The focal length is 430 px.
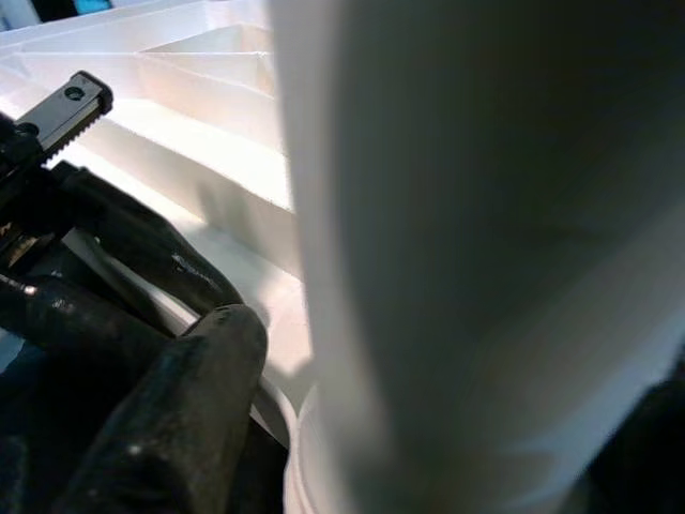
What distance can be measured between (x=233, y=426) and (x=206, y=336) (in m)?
0.017

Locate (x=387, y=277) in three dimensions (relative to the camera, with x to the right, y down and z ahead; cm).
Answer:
(0.7, 0.4, 6.6)

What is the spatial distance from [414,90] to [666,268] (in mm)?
51

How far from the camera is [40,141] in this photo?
0.140 metres

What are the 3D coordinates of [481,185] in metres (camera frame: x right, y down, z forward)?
(0.019, -0.009, 0.061)

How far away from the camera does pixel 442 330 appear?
6.9 centimetres

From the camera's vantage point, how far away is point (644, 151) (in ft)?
0.203

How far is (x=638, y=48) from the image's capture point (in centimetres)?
6.8

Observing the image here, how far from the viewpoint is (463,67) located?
2.99 inches

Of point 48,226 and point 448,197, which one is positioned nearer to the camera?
point 448,197

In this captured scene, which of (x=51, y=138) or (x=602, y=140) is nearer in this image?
(x=602, y=140)

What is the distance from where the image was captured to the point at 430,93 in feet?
0.263

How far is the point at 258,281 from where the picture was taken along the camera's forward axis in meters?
0.172

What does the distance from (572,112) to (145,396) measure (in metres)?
0.081

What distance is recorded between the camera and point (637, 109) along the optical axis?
7.0 cm

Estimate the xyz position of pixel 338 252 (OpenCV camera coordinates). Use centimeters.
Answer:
(-0.1, 0.0, 7.3)

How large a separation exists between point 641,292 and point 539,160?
0.027 metres

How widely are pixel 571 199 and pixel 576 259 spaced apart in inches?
0.40

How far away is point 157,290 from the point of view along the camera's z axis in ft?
0.482

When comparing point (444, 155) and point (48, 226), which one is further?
point (48, 226)

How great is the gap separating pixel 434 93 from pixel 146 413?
7.1 centimetres
